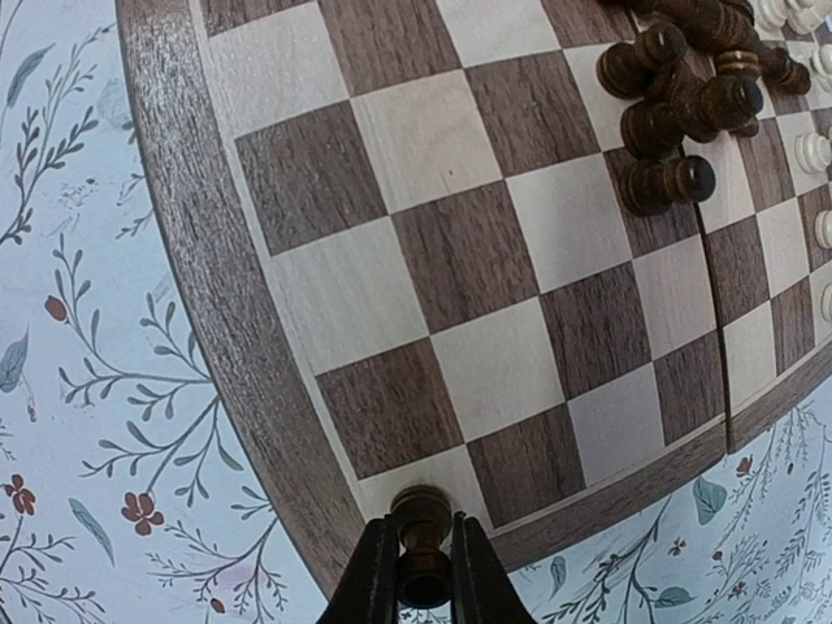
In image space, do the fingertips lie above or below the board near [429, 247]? below
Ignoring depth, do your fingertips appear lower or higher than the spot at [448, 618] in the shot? higher
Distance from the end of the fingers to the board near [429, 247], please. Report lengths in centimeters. 6.8
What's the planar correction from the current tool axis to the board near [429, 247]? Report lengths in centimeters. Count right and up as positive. 0.2, 5.6
